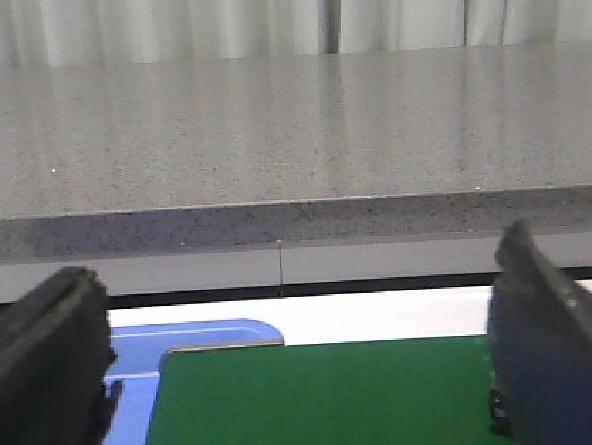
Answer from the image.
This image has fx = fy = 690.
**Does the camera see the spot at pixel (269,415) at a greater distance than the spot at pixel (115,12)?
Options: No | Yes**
No

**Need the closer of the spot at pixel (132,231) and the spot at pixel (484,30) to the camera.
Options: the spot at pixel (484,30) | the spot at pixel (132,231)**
the spot at pixel (132,231)

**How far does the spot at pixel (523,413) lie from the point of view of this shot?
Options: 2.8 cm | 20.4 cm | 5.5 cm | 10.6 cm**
10.6 cm

